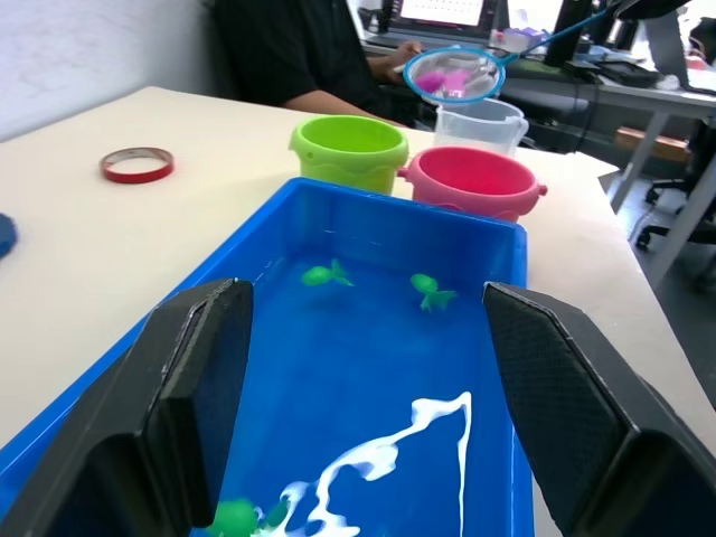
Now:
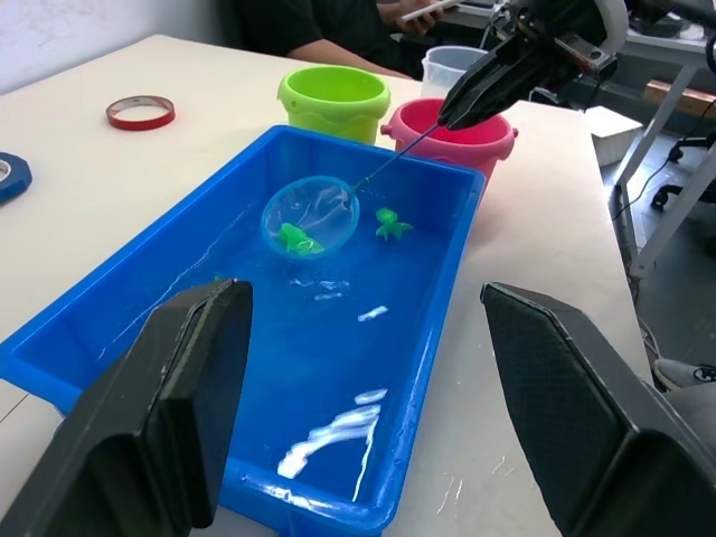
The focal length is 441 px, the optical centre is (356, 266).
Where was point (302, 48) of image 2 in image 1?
[298, 99]
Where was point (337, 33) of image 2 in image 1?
[331, 84]
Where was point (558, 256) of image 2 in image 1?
[596, 310]
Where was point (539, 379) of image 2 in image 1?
on the gripper
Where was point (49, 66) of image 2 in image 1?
[38, 118]
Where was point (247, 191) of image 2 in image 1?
[268, 251]
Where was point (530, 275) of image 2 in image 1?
hidden
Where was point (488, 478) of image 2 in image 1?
out of view
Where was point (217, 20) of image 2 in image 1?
[210, 73]
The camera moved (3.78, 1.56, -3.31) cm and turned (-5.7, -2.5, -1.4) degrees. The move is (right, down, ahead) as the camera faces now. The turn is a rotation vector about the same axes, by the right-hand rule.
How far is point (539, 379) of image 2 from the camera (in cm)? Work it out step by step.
Match in image 1: it moves with the camera, so can't triangulate
Depth by eye ≈ 7.5 cm
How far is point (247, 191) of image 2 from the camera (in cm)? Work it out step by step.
Match in image 1: (268, 251)
Lens distortion: small
With the camera's turn undone = (268, 251) rotated by (5.7, 2.5, 1.4) degrees = (288, 205)
Shift in x = 288 - 247 = 41 px
Pixels from centre = 288 - 356 = -68 px
Depth = (focal length × move right - pixels from centre × move ahead) / shift = (441 × 3.78 - (-68) × (-3.31)) / 41 = (1666.98 - 225.08) / 41 = 1441.9 / 41 = 35.2 cm
